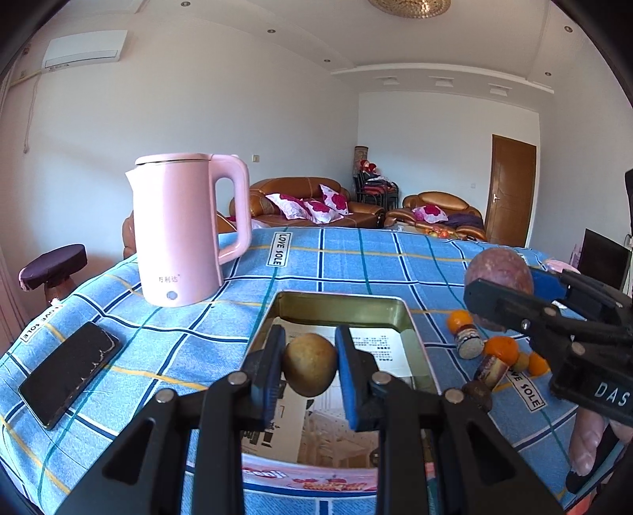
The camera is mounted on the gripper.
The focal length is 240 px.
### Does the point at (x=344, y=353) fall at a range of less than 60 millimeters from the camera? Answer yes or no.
no

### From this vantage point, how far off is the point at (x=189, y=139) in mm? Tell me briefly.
Approximately 1871 millimeters.

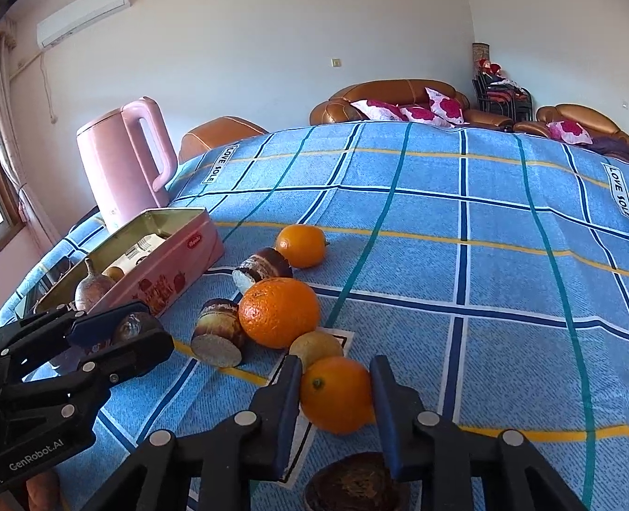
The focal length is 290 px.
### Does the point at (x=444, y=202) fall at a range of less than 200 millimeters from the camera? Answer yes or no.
no

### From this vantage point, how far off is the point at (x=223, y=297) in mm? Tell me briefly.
Approximately 215 millimeters.

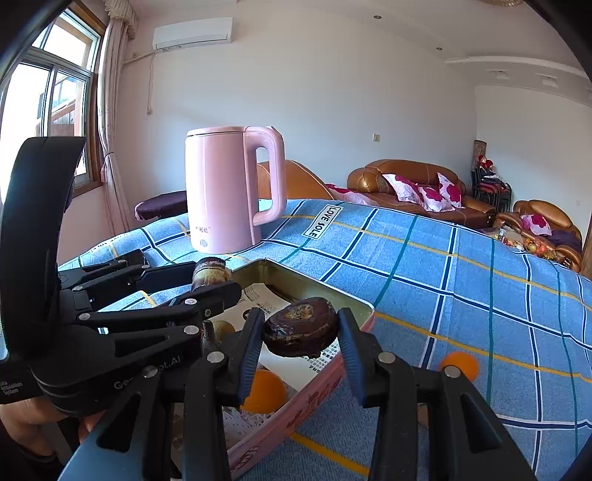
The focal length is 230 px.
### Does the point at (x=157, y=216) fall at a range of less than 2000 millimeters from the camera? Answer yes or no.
yes

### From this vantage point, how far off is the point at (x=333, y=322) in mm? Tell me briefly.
Approximately 107 millimeters.

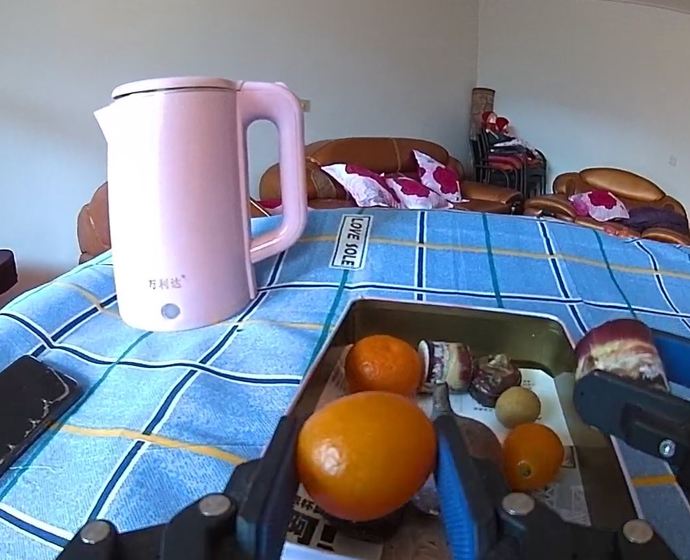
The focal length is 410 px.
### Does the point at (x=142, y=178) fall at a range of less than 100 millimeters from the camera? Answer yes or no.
no

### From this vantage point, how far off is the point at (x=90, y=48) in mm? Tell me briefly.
Approximately 1596 millimeters.

